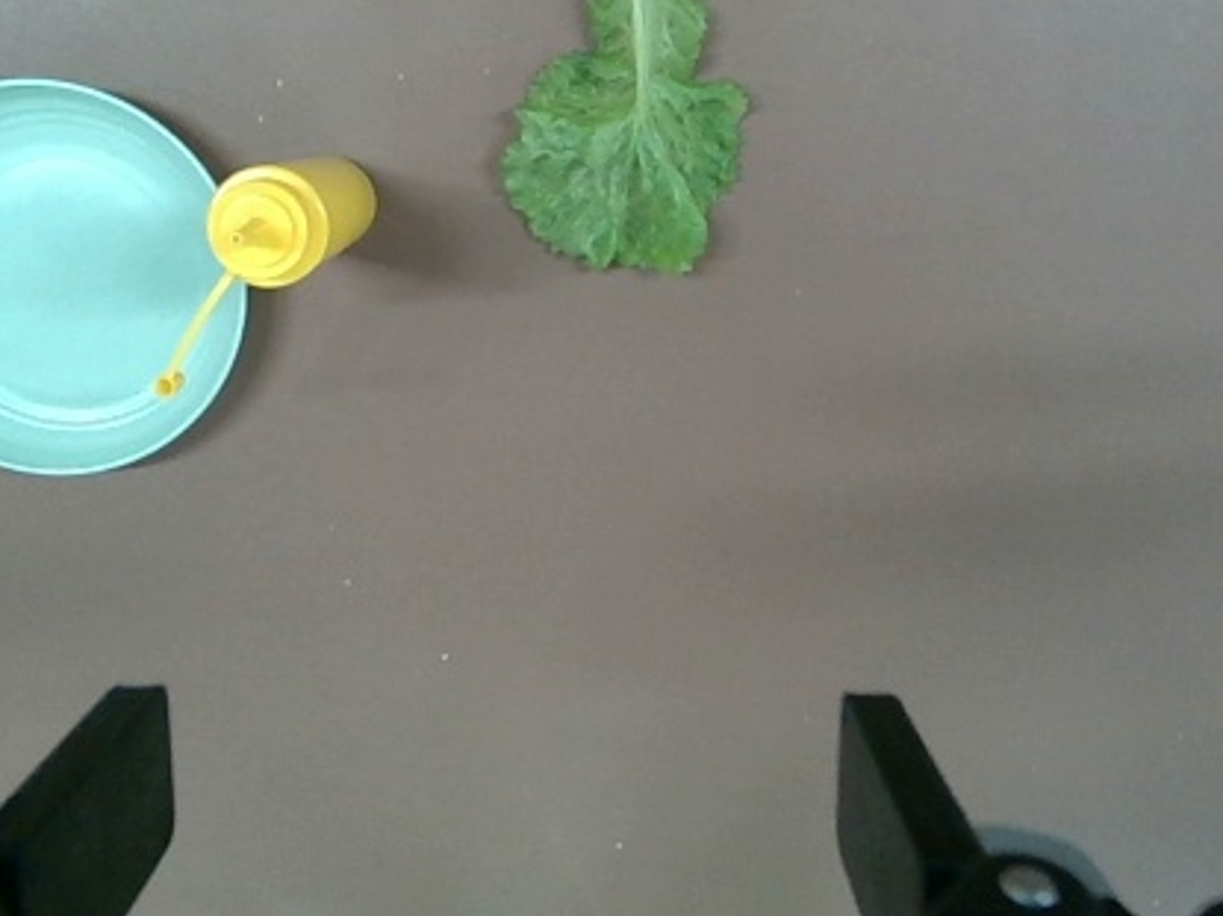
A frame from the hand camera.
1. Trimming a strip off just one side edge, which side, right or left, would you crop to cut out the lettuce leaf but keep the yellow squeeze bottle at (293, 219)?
right
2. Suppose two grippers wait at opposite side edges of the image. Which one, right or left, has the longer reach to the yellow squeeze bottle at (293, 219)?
right
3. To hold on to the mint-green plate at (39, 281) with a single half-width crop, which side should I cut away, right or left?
right
